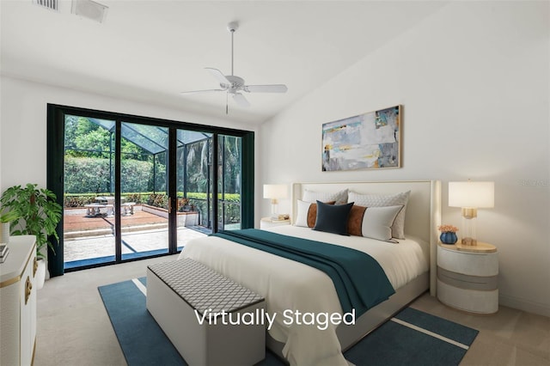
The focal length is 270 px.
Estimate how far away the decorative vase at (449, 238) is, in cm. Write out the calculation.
Edge pixels: (439, 237), (457, 237)
Actual span ~ 18.8 cm
Span in pixels = 457 - 439 = 18 px
Distance = focal length * actual span / span in pixels = 270 * 18.8 / 18 = 282.0 cm
